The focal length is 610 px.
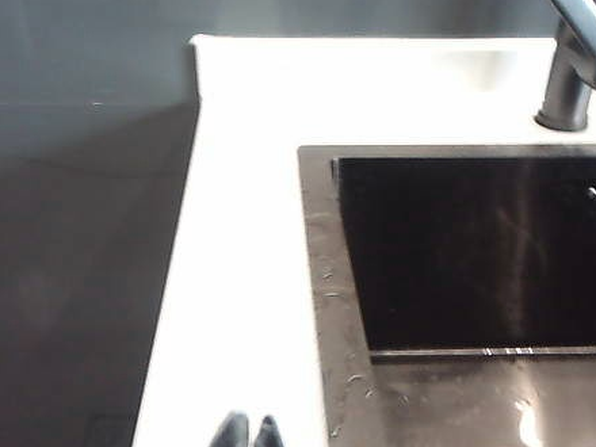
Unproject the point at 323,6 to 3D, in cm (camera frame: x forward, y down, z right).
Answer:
(56.8, -20.4, 2.4)

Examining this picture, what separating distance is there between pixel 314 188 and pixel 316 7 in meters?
0.220

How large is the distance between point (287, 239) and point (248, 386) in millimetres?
121

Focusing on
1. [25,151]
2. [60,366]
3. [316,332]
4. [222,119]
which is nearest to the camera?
[316,332]

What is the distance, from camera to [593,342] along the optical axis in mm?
599

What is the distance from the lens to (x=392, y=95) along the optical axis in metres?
0.592

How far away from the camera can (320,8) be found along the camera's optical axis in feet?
1.869

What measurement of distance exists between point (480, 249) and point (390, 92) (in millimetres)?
175

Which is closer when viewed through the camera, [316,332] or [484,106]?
[316,332]

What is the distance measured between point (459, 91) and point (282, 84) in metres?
0.175

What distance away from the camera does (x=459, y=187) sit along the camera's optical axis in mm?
497

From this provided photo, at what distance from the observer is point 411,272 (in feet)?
1.767

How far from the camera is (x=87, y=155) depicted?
2.061 feet

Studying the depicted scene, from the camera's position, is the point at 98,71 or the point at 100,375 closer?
the point at 98,71

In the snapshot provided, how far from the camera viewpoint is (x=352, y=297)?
337mm

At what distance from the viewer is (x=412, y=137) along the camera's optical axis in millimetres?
524

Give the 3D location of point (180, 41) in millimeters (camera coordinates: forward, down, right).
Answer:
(575, -172, -110)

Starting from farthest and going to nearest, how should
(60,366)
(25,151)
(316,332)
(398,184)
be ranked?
(60,366) → (25,151) → (398,184) → (316,332)

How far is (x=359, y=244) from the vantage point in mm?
517

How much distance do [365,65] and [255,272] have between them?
0.971 ft

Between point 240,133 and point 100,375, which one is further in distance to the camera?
point 100,375

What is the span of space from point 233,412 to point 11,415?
0.659 m

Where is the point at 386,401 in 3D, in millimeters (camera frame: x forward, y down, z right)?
(547, 156, 78)
